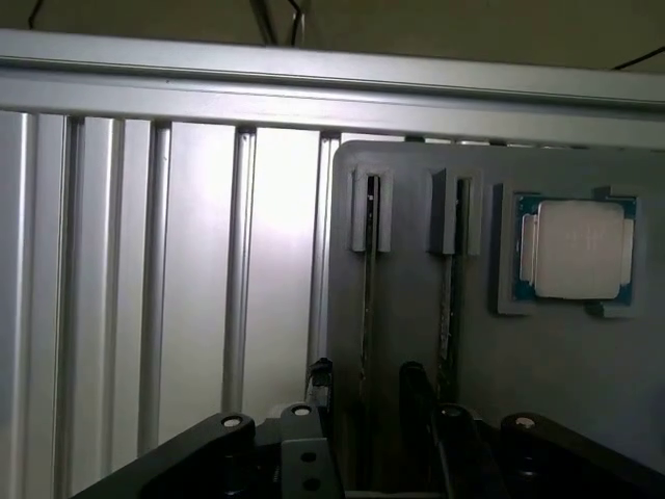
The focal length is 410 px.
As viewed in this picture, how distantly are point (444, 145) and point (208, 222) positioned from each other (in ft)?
0.37

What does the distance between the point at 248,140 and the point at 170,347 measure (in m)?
0.10

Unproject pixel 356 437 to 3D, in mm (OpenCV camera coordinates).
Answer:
(11, 81, 181)

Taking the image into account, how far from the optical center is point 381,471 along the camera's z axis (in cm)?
18.1

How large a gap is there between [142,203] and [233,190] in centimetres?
4.3

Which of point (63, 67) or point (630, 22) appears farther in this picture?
point (630, 22)

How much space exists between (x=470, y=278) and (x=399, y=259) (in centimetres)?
3.3

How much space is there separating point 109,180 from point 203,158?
0.148ft

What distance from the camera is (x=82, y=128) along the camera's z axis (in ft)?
0.63

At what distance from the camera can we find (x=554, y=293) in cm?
17.3

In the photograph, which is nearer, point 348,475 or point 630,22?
point 348,475

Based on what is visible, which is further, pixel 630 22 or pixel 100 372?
pixel 630 22

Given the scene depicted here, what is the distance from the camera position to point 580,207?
6.76 inches

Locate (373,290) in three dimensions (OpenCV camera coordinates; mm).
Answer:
(18, 15, 173)

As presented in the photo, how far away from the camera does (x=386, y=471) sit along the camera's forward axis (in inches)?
7.14

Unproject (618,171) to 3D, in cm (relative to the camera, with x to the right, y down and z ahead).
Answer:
(13.1, -3.8, 18.5)

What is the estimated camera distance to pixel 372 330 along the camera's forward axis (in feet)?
0.60

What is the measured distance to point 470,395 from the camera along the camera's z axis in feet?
0.61

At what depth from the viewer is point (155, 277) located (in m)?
0.20

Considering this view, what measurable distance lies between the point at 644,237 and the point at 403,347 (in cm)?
11.5

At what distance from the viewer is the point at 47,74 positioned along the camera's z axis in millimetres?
189
